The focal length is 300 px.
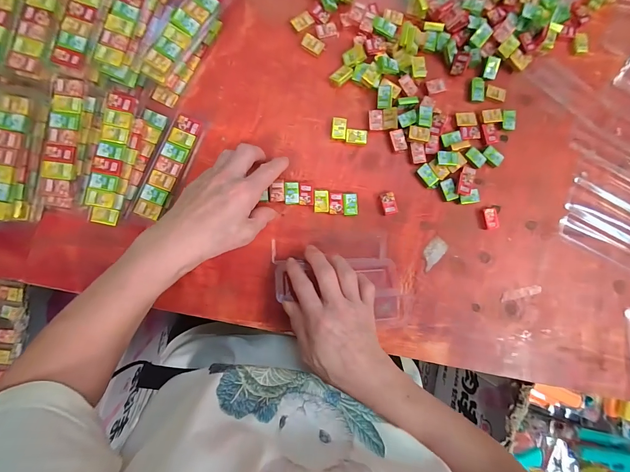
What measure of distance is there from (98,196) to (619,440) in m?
0.93

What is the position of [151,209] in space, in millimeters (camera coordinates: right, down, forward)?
(-175, -28, 326)

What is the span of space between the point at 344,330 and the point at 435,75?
0.33 meters

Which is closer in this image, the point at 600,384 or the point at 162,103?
the point at 162,103

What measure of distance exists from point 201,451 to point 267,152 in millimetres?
288

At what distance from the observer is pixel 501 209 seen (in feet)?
1.27

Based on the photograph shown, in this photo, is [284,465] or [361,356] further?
[361,356]

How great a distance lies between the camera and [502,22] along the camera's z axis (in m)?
0.38

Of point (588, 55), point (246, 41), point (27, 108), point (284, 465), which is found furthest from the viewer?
point (588, 55)

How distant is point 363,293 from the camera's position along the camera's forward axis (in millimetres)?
320

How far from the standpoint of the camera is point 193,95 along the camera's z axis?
353mm

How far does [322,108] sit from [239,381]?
1.025ft

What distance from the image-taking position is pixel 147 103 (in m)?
0.34

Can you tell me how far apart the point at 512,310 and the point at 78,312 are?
1.508 feet

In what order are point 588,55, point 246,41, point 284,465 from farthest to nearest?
point 588,55 > point 246,41 > point 284,465

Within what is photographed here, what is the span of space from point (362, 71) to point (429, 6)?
0.12 meters

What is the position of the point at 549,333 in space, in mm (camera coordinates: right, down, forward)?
(291, 121, 378)

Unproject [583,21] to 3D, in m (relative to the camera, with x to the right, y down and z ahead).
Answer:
(0.361, -0.288, 0.409)

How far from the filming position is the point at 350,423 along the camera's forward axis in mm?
278

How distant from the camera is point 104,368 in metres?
0.26

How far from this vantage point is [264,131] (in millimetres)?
361

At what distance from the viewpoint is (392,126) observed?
14.58 inches

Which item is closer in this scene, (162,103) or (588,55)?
(162,103)
